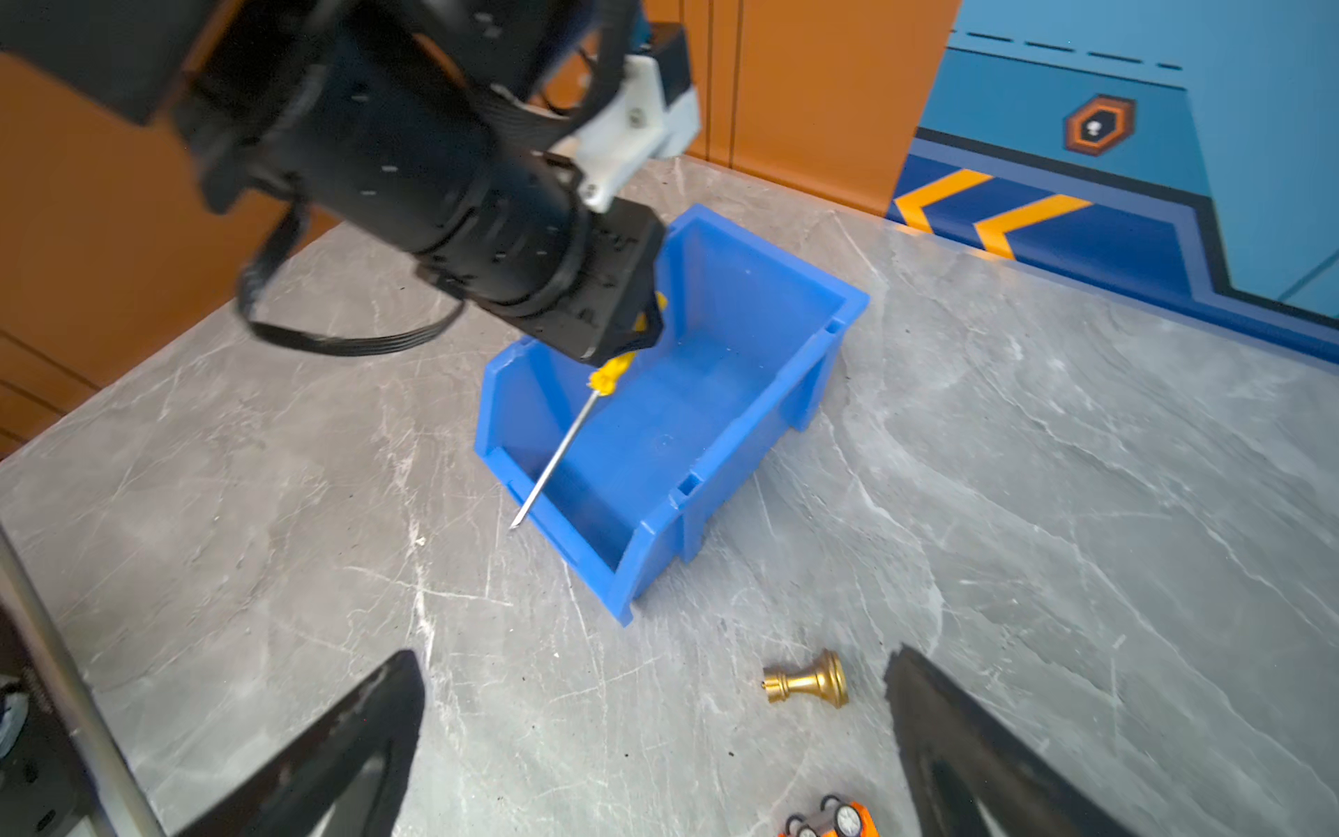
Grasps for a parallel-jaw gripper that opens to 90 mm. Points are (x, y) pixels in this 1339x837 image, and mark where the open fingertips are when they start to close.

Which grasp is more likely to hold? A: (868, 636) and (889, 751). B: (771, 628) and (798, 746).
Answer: B

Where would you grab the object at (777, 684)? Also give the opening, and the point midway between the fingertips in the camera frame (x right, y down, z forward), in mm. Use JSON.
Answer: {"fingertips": [[792, 642], [808, 725]], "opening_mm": 42, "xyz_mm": [88, 158, 285]}

